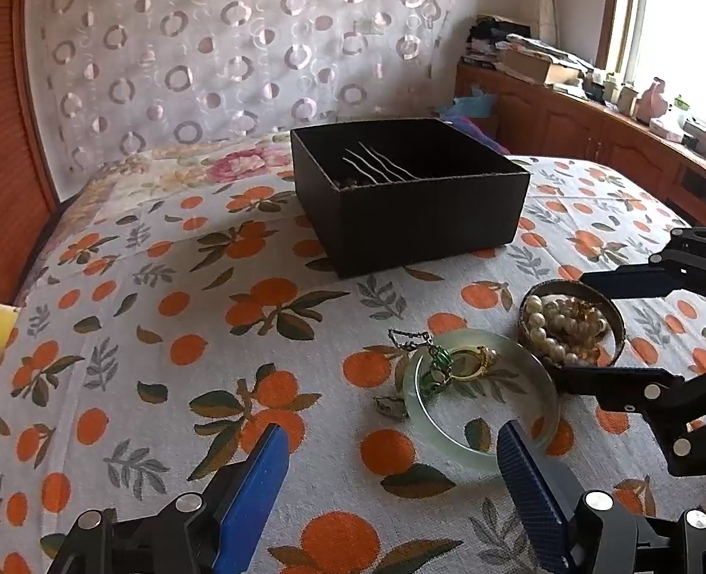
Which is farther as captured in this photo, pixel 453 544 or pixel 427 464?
pixel 427 464

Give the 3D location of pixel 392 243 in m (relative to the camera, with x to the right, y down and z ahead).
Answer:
(0.022, -0.025, 0.210)

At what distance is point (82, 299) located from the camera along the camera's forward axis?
0.214 meters

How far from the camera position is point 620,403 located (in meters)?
0.118

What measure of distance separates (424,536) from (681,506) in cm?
12.6

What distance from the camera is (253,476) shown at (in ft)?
0.273

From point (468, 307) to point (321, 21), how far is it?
2.059 m

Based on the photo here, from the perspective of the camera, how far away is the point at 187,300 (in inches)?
8.15

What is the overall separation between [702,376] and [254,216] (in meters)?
0.295

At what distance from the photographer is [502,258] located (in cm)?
23.4

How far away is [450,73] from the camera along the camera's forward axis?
6.478ft

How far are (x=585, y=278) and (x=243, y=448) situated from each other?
190 millimetres

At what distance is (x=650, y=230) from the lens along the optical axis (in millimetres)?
287

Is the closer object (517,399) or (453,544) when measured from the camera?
(453,544)

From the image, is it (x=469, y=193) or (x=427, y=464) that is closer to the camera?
(x=427, y=464)

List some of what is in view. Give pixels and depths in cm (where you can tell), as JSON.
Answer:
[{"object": "green pendant", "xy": [440, 361], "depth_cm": 15.5}, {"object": "gold ring", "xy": [470, 361]}, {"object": "pale jade bangle", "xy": [443, 443]}, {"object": "pearls", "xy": [564, 324], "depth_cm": 16.5}, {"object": "black open box", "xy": [425, 225], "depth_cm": 20.9}, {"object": "small charm", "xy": [389, 406], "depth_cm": 15.1}]

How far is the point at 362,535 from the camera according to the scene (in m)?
0.109

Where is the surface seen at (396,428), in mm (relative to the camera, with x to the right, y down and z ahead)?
(17, 58, 143)
